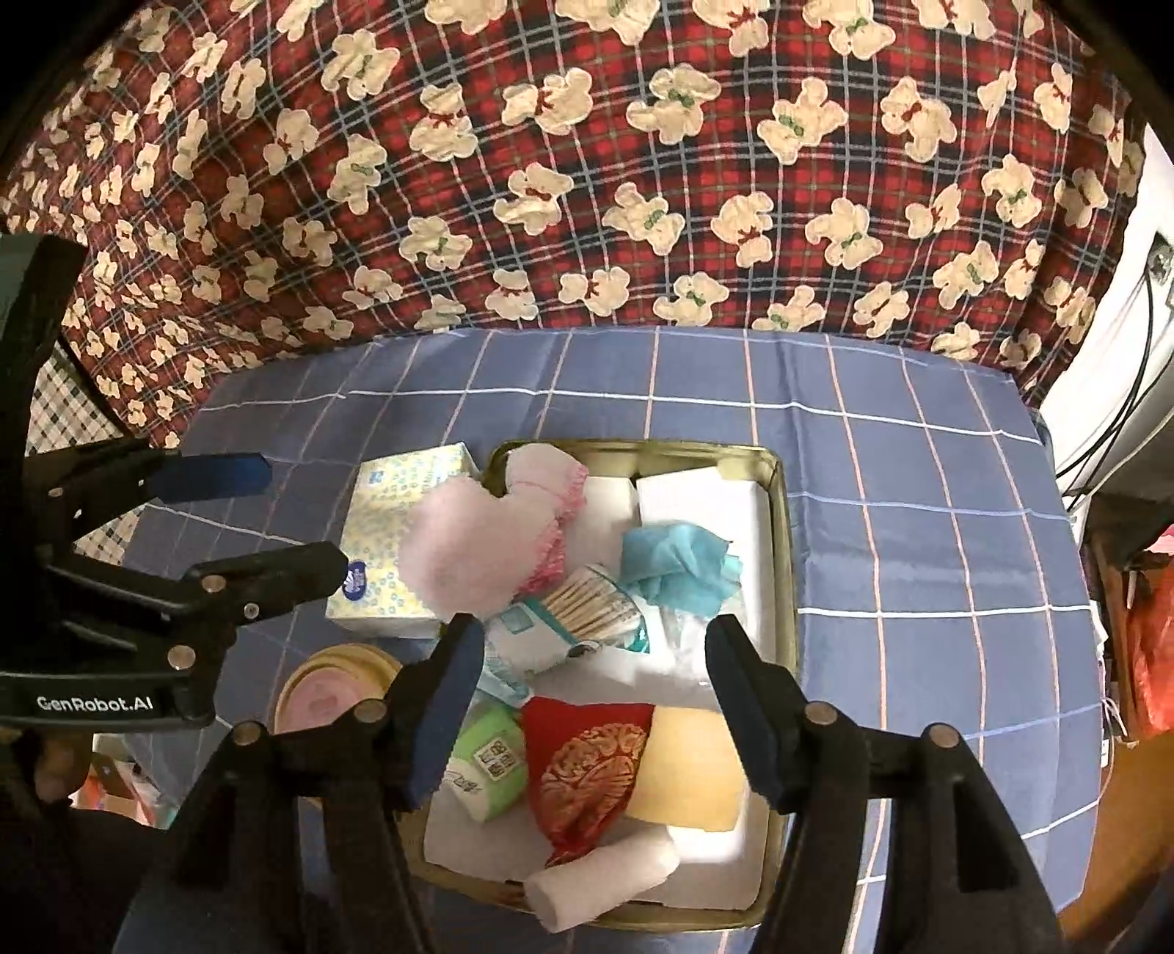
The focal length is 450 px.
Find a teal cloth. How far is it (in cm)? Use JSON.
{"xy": [678, 569], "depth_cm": 24.5}
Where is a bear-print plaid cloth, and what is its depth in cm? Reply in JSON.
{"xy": [587, 147], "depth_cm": 27.7}
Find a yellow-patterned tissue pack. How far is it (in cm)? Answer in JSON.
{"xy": [381, 528], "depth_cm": 27.8}
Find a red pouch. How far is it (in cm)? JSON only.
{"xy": [587, 764], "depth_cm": 18.6}
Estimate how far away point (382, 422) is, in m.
0.415
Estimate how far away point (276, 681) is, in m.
0.280
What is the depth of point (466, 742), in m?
0.217
